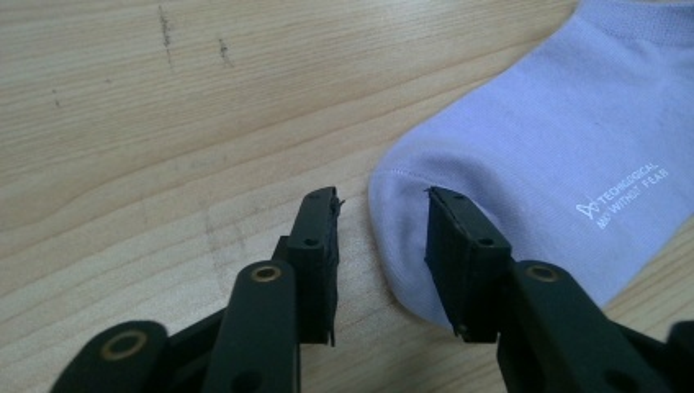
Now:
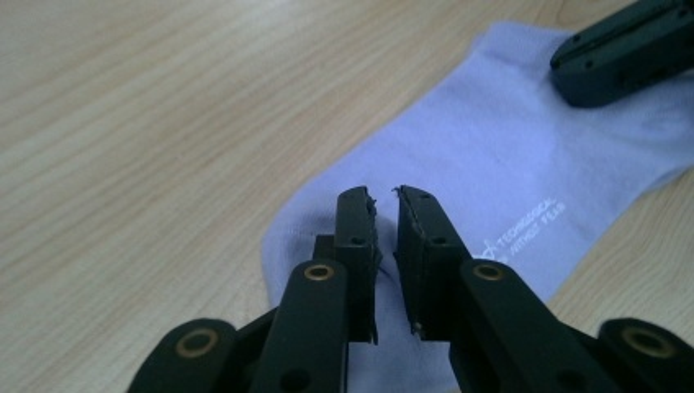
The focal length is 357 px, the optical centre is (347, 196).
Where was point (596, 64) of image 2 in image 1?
moved
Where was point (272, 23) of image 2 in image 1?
out of view
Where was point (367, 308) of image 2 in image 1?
on the gripper
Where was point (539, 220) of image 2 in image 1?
moved
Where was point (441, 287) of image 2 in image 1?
on the gripper
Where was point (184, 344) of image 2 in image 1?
on the gripper
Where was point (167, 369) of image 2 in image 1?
on the gripper
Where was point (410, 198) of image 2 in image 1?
on the gripper
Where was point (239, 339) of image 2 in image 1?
on the gripper
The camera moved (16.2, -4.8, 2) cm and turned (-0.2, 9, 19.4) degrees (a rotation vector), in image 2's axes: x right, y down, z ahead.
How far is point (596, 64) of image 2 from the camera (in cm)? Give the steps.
In image 1: it moved, so can't triangulate
Depth by eye ≈ 13.4 cm
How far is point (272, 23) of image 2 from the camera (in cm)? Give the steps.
In image 1: out of view, so can't triangulate
Depth by eye ≈ 16.5 cm
